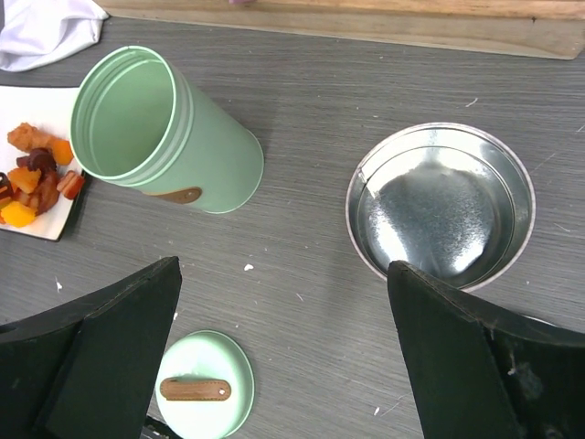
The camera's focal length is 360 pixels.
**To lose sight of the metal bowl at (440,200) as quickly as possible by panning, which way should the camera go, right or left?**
Left

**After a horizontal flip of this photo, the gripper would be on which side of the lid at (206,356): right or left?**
Left

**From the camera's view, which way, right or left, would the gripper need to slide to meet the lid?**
Left

